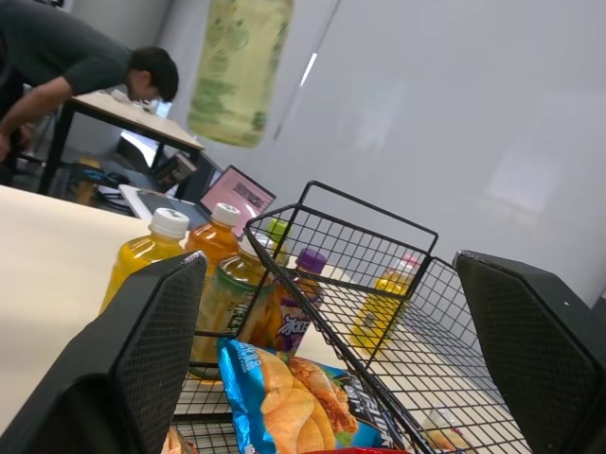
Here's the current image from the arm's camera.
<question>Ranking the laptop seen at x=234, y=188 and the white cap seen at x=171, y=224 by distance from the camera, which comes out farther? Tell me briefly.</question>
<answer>The laptop is further.</answer>
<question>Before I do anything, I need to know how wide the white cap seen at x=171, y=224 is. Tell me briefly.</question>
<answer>That'd be about 2.9 cm.</answer>
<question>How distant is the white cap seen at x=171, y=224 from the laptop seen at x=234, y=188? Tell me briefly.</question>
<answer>I'd say 114.7 cm.</answer>
